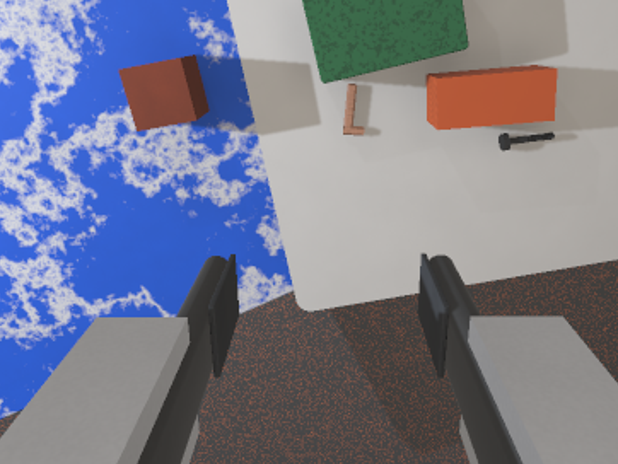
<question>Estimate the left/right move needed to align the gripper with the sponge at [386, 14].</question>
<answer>Right 4.2 cm.</answer>
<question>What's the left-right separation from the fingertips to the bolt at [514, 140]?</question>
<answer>Right 15.5 cm.</answer>
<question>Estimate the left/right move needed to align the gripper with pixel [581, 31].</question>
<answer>Right 20.2 cm.</answer>
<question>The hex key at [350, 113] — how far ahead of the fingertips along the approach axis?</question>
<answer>28.9 cm.</answer>
